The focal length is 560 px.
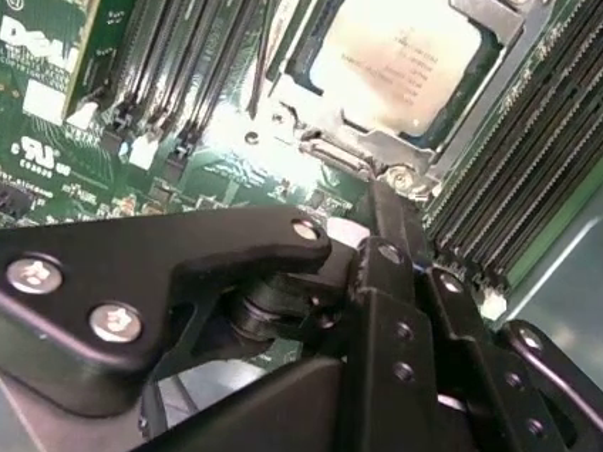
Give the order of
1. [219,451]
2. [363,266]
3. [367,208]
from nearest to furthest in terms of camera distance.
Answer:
[219,451]
[363,266]
[367,208]

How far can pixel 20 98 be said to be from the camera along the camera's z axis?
19.9cm

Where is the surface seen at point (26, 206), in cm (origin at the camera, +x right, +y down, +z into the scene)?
(-10.2, -0.7, 21.8)

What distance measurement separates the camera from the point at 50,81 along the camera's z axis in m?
0.195

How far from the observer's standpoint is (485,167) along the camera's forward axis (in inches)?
7.77

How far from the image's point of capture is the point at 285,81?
0.604 feet

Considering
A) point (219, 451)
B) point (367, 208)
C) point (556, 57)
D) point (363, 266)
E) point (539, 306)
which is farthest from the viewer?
point (539, 306)

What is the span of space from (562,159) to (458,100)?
0.151ft

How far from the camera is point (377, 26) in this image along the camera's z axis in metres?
0.172

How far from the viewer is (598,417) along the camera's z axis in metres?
0.097

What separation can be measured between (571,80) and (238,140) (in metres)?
0.114

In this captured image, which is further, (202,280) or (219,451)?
(202,280)

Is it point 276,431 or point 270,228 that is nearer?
point 276,431

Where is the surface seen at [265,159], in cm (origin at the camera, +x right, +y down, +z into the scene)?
(-1.3, -2.4, 20.4)

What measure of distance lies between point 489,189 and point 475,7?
0.064 metres

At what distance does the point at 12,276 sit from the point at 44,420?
1.8 centimetres

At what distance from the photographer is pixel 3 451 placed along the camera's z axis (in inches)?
2.78

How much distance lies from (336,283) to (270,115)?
0.093 meters

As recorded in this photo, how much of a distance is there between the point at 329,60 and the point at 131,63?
0.064 metres

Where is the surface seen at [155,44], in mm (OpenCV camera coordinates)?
(-46, -58, 185)

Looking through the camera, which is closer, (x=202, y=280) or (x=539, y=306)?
(x=202, y=280)

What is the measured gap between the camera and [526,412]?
8.4 centimetres

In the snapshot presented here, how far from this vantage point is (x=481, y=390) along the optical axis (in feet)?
0.291
